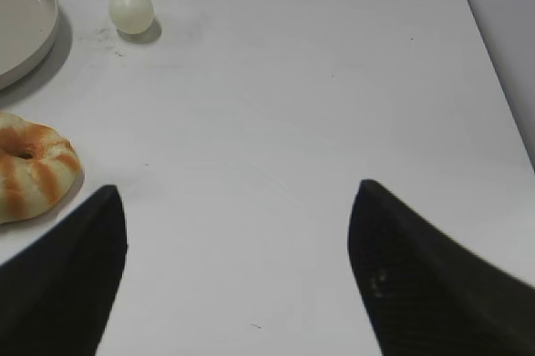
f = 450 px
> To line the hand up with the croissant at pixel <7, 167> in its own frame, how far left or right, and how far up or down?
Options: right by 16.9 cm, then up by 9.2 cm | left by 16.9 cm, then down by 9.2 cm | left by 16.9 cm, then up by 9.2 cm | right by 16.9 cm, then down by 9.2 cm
left by 16.9 cm, then down by 9.2 cm
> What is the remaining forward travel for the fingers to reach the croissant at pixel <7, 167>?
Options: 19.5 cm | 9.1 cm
19.5 cm
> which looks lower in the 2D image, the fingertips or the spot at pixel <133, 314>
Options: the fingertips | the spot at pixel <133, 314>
the spot at pixel <133, 314>
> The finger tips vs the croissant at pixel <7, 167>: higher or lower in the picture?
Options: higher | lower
lower
